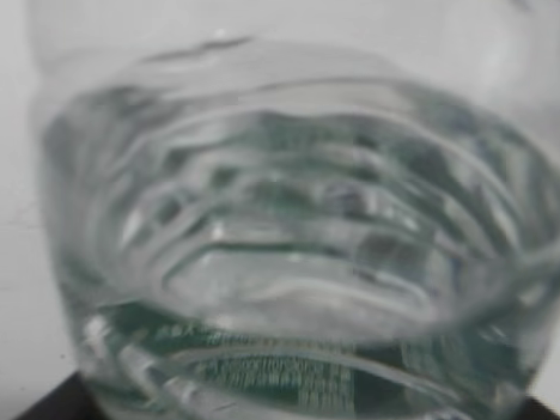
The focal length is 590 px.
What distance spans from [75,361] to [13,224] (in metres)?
0.071

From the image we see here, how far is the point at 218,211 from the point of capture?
0.721ft

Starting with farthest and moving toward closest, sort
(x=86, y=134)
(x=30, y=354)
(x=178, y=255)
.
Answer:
(x=86, y=134) > (x=178, y=255) > (x=30, y=354)

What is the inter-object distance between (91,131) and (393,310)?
16.1cm

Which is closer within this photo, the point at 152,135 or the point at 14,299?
the point at 14,299

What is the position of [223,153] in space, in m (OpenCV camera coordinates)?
(-0.025, -0.024, 0.254)

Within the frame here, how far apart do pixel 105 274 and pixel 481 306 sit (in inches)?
4.73

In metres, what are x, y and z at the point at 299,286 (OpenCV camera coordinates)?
(0.006, 0.024, 0.186)

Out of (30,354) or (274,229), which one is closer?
(30,354)

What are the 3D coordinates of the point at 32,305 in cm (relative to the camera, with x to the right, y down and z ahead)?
(-7.4, 2.9, 17.7)

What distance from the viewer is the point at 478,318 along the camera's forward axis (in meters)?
0.182

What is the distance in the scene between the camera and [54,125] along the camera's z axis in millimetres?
268

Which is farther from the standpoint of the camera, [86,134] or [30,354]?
[86,134]

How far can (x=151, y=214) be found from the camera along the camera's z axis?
217mm

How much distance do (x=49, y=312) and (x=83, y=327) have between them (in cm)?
1.3

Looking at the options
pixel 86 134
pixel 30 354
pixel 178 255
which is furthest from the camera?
pixel 86 134

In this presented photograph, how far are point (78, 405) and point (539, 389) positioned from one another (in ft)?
0.409

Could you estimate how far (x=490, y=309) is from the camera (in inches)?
7.32

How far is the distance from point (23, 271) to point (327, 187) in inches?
4.55

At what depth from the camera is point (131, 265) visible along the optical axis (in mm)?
194

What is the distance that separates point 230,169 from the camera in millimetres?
245

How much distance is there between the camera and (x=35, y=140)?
0.841 ft

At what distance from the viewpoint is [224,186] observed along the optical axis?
9.20 inches
